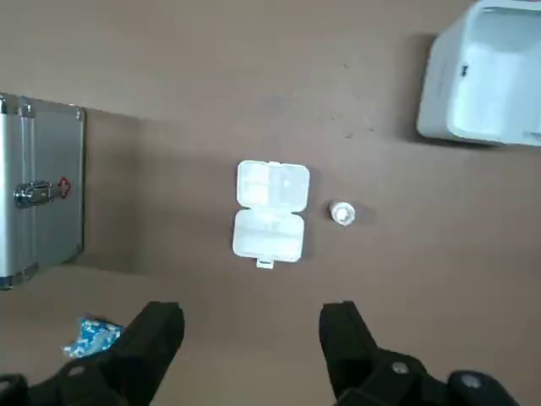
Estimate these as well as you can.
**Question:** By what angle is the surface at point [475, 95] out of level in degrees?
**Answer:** 1

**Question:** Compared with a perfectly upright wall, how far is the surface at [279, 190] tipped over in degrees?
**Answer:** 79

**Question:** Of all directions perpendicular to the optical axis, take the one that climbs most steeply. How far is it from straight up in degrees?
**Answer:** 79

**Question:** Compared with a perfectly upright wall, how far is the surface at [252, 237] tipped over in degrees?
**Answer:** 81

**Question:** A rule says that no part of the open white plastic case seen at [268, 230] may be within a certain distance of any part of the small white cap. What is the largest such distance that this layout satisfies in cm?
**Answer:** 3.7

